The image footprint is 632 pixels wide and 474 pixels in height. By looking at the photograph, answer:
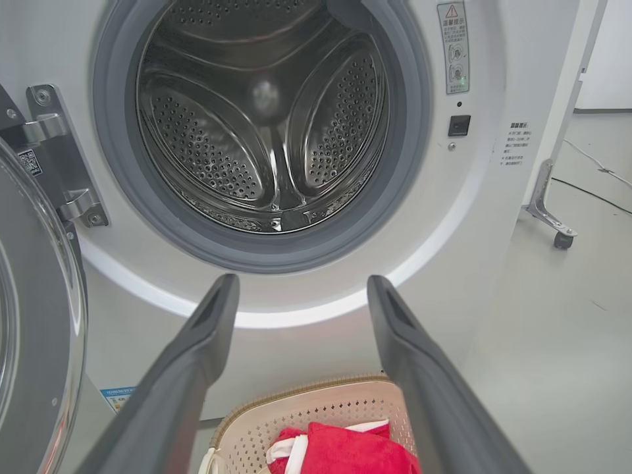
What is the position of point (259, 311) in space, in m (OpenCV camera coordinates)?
(-0.073, 0.097, 0.420)

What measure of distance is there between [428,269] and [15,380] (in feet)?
1.30

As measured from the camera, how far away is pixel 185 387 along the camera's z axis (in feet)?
0.21

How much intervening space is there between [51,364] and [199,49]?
20.97 inches

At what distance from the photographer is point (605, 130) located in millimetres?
2156

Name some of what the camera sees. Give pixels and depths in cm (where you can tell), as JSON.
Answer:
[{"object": "basket", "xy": [309, 401], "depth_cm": 43.0}, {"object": "drum", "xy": [264, 125]}]

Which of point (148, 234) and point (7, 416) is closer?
point (7, 416)

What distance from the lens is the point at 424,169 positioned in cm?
35.1

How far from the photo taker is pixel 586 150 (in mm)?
1781

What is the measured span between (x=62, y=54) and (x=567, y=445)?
784mm

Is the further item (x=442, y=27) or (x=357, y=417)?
(x=357, y=417)

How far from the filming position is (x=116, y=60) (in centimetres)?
25.9

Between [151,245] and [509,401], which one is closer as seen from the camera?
[151,245]

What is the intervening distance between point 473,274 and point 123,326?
43.8 cm

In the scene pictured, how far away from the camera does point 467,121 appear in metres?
0.33

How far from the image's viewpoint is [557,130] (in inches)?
36.05

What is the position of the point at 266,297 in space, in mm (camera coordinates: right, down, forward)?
(-63, 78, 412)

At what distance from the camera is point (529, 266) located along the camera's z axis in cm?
87.8
